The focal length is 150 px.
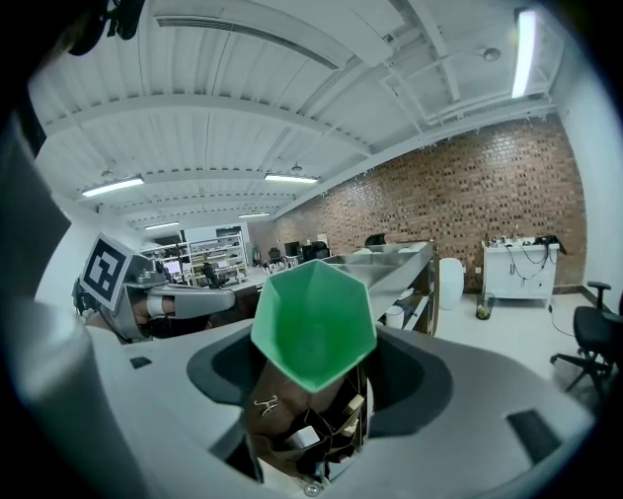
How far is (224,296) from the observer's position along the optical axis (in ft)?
0.521

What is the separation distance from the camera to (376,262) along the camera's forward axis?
63.5cm

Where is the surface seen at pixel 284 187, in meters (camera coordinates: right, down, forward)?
(-0.798, -1.854, 4.197)

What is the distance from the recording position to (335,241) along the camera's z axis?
376.7 centimetres

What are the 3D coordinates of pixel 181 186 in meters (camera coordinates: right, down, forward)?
(-2.987, -1.439, 2.608)

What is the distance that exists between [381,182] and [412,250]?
2360mm

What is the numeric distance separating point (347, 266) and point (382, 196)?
8.434 feet

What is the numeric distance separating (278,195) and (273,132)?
2.965 metres

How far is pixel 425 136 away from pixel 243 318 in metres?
3.000

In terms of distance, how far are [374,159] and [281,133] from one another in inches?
68.55

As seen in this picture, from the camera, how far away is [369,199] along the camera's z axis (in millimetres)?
2766

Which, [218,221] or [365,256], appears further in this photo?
[218,221]

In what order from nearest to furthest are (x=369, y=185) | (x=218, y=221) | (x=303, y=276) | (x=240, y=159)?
(x=303, y=276)
(x=240, y=159)
(x=369, y=185)
(x=218, y=221)

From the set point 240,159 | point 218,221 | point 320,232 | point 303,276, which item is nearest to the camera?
point 303,276

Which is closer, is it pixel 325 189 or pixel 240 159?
pixel 240 159

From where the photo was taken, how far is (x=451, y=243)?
1727 mm

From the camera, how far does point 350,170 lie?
2.949m

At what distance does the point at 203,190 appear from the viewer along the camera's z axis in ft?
10.474

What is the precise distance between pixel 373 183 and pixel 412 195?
2.631ft

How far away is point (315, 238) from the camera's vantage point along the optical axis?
4.416 metres

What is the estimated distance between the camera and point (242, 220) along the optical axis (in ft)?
17.564

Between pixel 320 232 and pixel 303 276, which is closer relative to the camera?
pixel 303 276

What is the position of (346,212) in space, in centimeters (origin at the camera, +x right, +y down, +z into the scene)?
(79.9, -84.7, 333.0)
